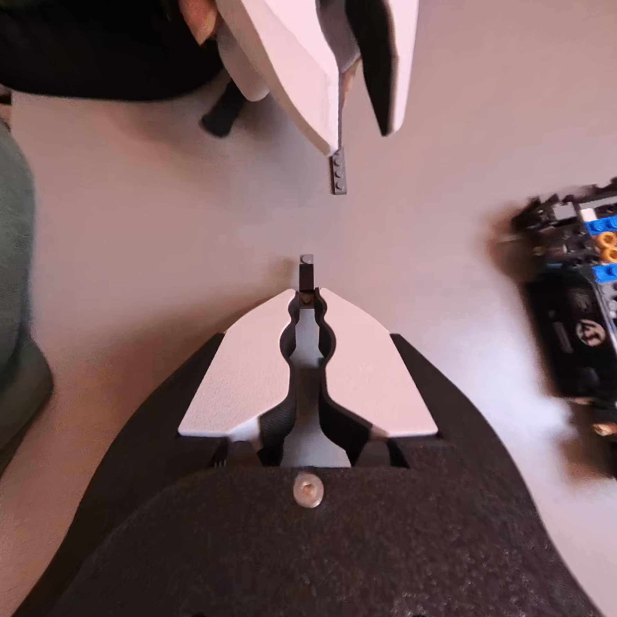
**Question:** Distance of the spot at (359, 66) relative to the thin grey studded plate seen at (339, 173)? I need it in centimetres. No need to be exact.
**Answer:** 8

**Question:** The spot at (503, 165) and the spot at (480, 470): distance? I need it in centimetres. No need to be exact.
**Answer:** 19

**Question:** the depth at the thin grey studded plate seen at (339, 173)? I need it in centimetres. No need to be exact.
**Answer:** 17

